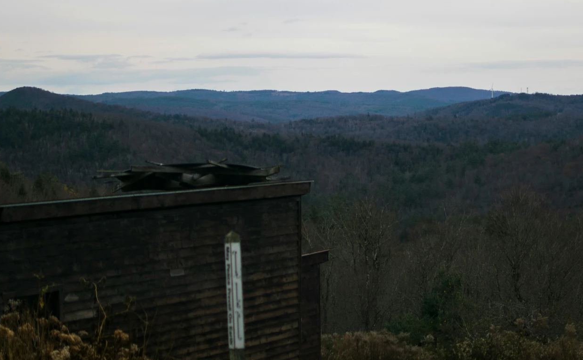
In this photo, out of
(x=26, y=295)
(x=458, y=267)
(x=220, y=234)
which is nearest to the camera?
(x=26, y=295)

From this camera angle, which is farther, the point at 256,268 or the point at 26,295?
the point at 256,268

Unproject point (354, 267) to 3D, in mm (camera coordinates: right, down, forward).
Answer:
(3843, 5299, 49777)

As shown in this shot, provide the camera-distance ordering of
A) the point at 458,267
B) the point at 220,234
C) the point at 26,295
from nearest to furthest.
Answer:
the point at 26,295, the point at 220,234, the point at 458,267

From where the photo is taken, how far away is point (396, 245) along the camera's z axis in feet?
194

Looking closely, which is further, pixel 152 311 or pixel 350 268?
pixel 350 268

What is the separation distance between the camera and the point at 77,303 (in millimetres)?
10487

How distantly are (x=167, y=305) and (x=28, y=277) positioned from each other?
208cm

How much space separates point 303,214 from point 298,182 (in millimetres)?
53544

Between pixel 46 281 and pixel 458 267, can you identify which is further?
pixel 458 267

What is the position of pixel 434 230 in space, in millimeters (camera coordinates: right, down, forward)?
(11021, 3872, 62799)

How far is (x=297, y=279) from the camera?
13199mm

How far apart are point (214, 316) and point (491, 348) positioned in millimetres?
7559

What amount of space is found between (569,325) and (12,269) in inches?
388

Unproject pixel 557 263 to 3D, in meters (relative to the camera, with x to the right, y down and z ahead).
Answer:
(14.63, 4.60, 44.91)

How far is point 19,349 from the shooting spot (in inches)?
335

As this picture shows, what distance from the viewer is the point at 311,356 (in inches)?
593

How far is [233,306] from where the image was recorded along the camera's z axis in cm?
553

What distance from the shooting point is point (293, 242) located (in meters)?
13.1

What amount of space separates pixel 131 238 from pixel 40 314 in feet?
5.26

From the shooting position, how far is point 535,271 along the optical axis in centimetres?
4504

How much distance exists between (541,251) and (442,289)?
11620 mm

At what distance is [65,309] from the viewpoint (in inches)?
408
